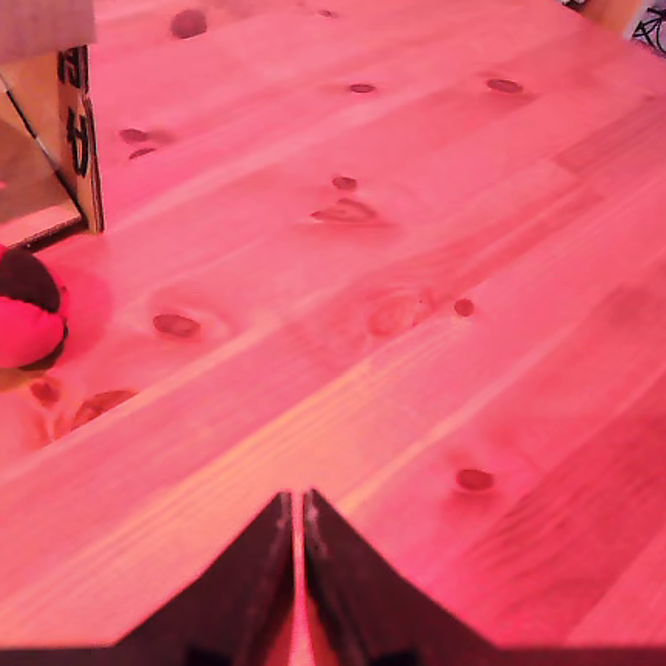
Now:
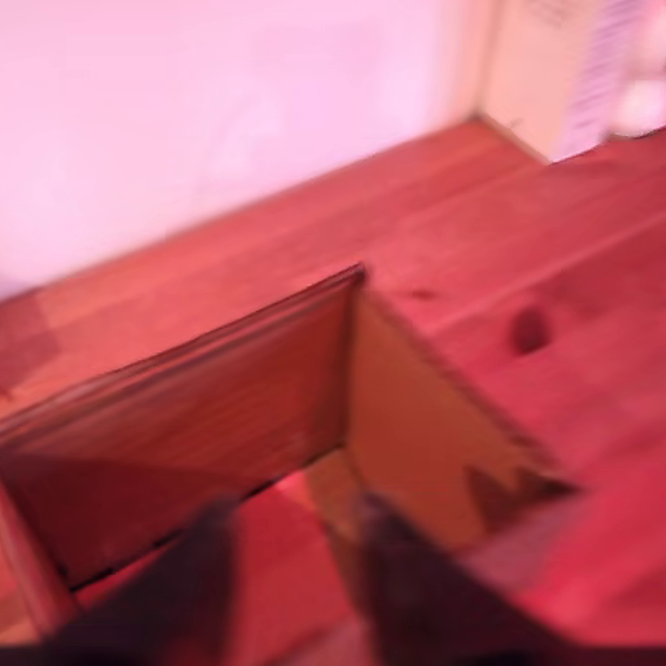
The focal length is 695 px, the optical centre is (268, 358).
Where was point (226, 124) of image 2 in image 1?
out of view
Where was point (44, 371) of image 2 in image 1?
out of view
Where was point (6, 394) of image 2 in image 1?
out of view
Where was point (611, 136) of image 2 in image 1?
out of view
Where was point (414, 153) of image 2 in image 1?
out of view
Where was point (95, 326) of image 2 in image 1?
out of view
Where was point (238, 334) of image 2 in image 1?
out of view
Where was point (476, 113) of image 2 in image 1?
out of view
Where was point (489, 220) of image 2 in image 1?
out of view
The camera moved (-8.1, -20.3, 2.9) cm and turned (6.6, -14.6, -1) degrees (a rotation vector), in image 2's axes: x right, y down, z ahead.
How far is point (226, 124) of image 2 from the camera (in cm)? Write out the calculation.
Same point in image 1: out of view, so can't triangulate
Estimated depth ≈ 57.7 cm
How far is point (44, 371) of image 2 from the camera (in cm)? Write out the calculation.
Same point in image 1: out of view, so can't triangulate
Estimated depth ≈ 54.0 cm
